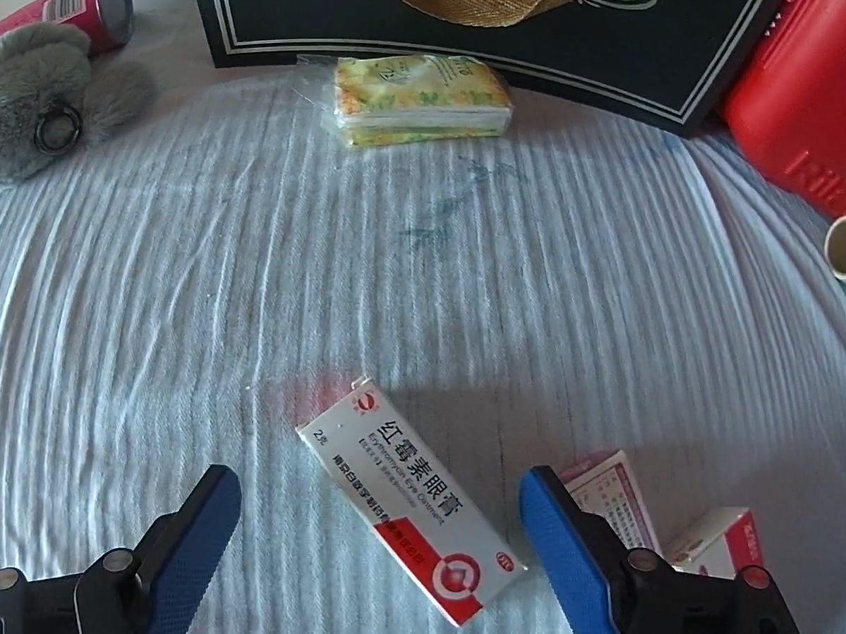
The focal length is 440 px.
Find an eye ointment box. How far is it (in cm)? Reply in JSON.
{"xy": [412, 500], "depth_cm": 11.3}
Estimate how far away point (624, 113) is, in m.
0.191
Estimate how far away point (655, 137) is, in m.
0.191
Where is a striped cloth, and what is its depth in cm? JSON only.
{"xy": [106, 330], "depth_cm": 14.4}
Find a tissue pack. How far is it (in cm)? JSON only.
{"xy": [422, 101], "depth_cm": 15.7}
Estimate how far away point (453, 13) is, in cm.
14.4
